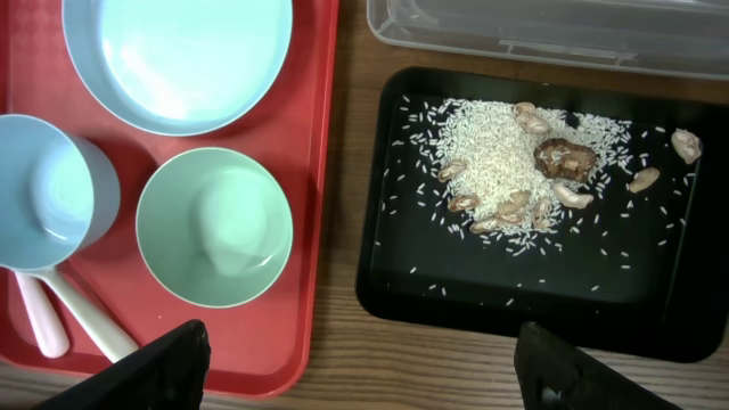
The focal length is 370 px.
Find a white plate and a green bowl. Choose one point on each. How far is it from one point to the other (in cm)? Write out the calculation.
White plate: pixel (178, 58), depth ≈ 30.5 cm
Green bowl: pixel (213, 212), depth ≈ 31.5 cm
Difference across the image ≈ 13.1 cm
Depth difference = 31.5 − 30.5 = 1.0 cm
Distance = √(difference across the image² + depth difference²) = √(13.1² + 1.0²) = 13.1 cm
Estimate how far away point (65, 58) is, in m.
0.314
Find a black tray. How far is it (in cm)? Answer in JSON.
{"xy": [652, 314], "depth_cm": 30.1}
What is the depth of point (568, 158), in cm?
27.5
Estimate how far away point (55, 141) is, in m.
0.310
